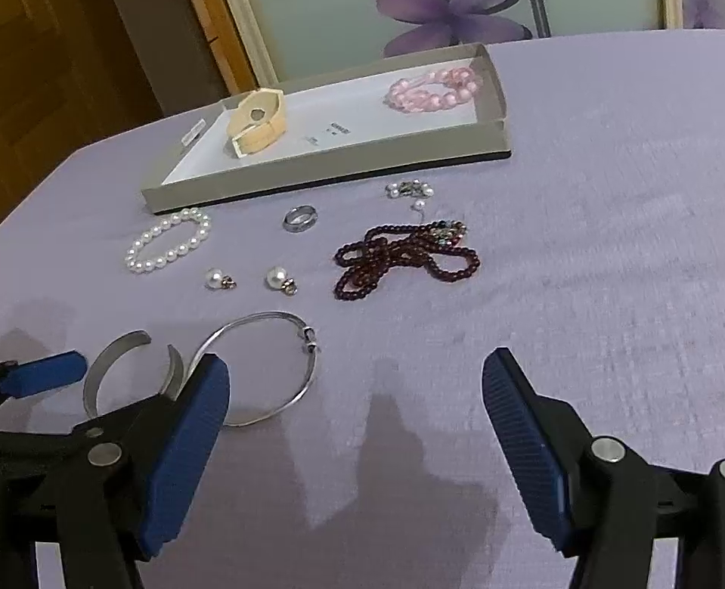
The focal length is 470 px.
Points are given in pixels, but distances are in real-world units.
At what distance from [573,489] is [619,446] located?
0.01 meters

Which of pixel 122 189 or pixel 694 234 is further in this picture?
pixel 122 189

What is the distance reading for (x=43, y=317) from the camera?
12.16 inches

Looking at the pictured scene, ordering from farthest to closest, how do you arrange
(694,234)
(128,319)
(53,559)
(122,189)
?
1. (122,189)
2. (128,319)
3. (694,234)
4. (53,559)

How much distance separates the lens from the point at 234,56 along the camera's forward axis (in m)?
0.82

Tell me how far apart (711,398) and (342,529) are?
0.15 m

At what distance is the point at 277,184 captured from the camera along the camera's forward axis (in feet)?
1.08

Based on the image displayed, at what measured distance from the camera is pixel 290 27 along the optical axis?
30.99 inches

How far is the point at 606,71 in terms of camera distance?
1.152 ft

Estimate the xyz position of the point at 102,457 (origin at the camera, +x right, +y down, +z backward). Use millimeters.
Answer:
(-47, 31, -73)

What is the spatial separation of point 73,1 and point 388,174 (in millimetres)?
1834

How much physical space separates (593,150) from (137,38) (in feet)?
7.30

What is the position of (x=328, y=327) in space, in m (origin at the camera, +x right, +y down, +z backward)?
(-0.016, 0.016, -0.226)

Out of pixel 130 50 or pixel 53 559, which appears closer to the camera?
pixel 53 559

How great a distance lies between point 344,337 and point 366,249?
6.1 centimetres

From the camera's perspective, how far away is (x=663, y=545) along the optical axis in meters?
0.11

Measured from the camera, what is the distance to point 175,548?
15.9cm

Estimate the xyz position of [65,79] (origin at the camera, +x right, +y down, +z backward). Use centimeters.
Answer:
(-110.5, -76.1, -132.8)

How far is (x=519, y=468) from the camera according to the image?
0.293 feet

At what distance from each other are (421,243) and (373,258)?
27mm

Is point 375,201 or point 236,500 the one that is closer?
point 236,500

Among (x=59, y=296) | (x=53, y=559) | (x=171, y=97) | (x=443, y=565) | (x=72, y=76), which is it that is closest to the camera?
(x=443, y=565)

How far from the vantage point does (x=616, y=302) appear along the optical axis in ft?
0.61
